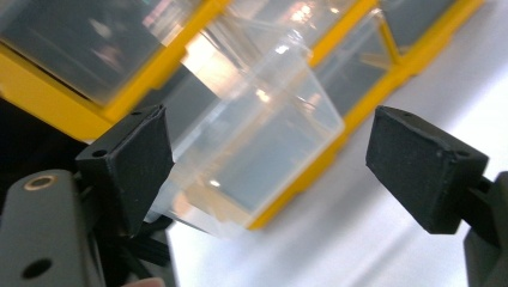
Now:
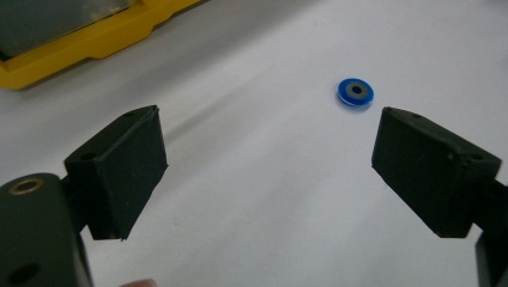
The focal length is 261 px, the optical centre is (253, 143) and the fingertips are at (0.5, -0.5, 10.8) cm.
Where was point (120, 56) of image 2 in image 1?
[317, 185]
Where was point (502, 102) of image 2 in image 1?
out of view
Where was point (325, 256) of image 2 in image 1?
out of view
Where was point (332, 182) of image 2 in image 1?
out of view
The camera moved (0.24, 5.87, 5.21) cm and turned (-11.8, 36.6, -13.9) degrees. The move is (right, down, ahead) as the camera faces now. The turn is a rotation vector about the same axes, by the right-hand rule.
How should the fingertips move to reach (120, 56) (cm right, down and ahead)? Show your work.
Match in image 1: (317, 185)
Lens distortion: small
Without the rotation = (317, 185) rotated by (11.8, -36.6, 13.9) degrees = (139, 124)
Disparity in y = 124 − 56 = 68 px
Pixels from centre = 124 − 143 = -19 px
Depth = (focal length × move down − pixels from centre × move ahead) ÷ disparity = (261 × 5.87 − (-19) × 5.21) ÷ 68 = (1532.07 − (-98.99)) ÷ 68 = 1631.06 ÷ 68 = 24.0 cm
Right of the camera ≈ -12.4 cm
Down from the camera ≈ -8.1 cm
From the fingertips = (right, down, depth) − fingertips = (-12.4, -8.1, 24.0) − (0.5, -0.5, 10.8) = (-12.9, -7.6, 13.2) cm
Is that point where the fingertips would close? no
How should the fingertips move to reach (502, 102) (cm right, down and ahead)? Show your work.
Match in image 1: out of view, so can't triangulate
Depth by eye ≈ 21.9 cm
Right of the camera ≈ 21.1 cm
Down from the camera ≈ -3.5 cm
From the fingertips = (right, down, depth) − fingertips = (21.1, -3.5, 21.9) − (0.5, -0.5, 10.8) = (20.6, -3.0, 11.1) cm
Is that point where the fingertips would close? no
